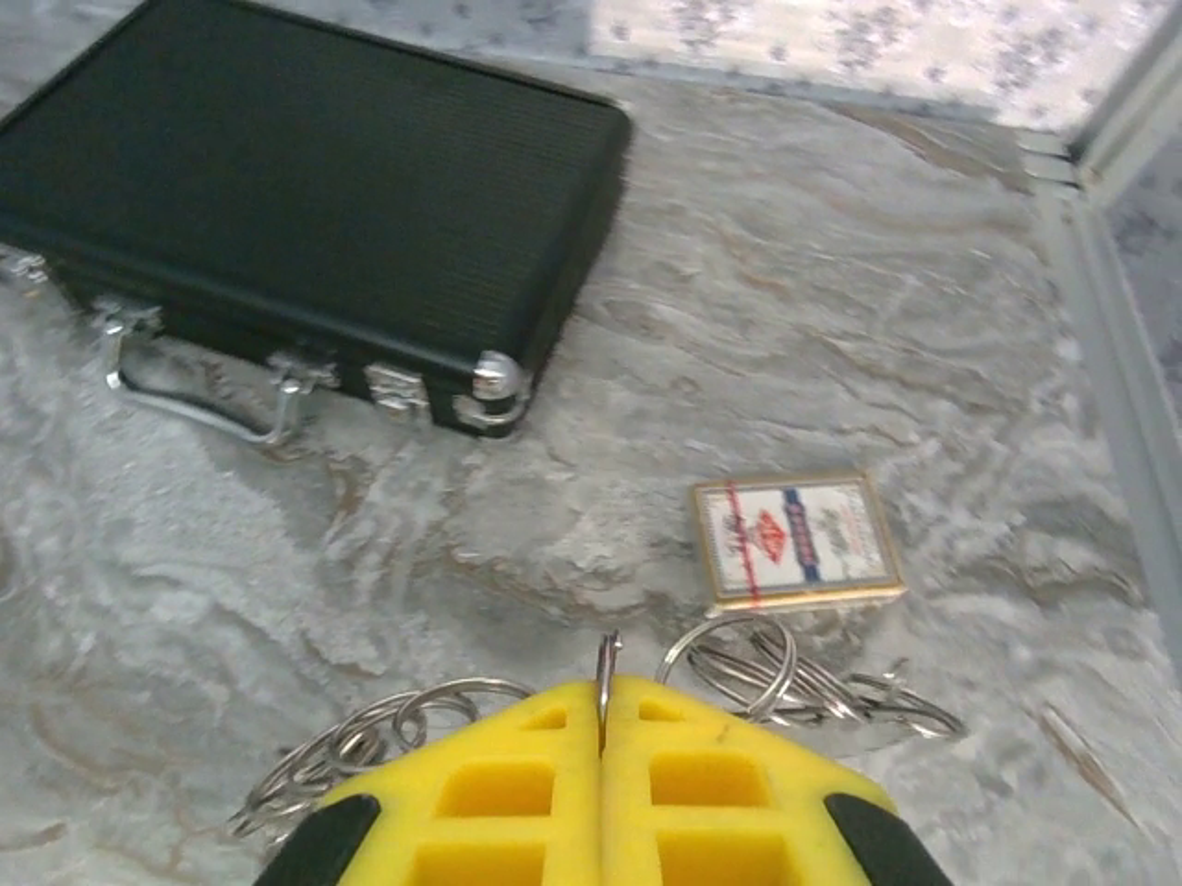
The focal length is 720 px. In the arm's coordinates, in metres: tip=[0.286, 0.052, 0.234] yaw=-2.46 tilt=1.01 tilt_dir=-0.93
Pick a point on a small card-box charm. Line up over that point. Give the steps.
Small card-box charm: at (795, 543)
Spot straight below the gripper: (565, 837)
Error right in the picture ≈ 0.102 m
Error up in the picture ≈ 0.114 m
Picture right, in the arm's axes = (cos(yaw), sin(yaw)) = (cos(-2.46), sin(-2.46)) = (-0.777, -0.630)
Picture up, in the arm's axes = (-sin(yaw), cos(yaw)) = (0.630, -0.777)
Move = error right * picture right + error up * picture up = 0.102 * (-0.777, -0.630) + 0.114 * (0.630, -0.777) = (-0.007, -0.153) m
Target = tip + move = (0.286, 0.052) + (-0.007, -0.153) = (0.279, -0.101) m
Length of the move = sqrt((-0.007)^2 + (-0.153)^2) = 0.153 m
Already lined up (within 0.02 m)? 0.153 >= 0.02, so no
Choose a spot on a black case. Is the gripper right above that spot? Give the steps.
Black case: at (379, 211)
Spot straight below the gripper: (565, 837)
Error right in the picture ≈ -0.092 m
Error up in the picture ≈ 0.259 m
Picture right, in the arm's axes = (cos(yaw), sin(yaw)) = (cos(-2.46), sin(-2.46)) = (-0.777, -0.630)
Picture up, in the arm's axes = (-sin(yaw), cos(yaw)) = (0.630, -0.777)
Move = error right * picture right + error up * picture up = -0.092 * (-0.777, -0.630) + 0.259 * (0.630, -0.777) = (0.235, -0.143) m
Target = tip + move = (0.286, 0.052) + (0.235, -0.143) = (0.521, -0.091) m
Length of the move = sqrt(0.235^2 + (-0.143)^2) = 0.275 m
Lined up (within 0.02 m)? 0.275 >= 0.02, so no
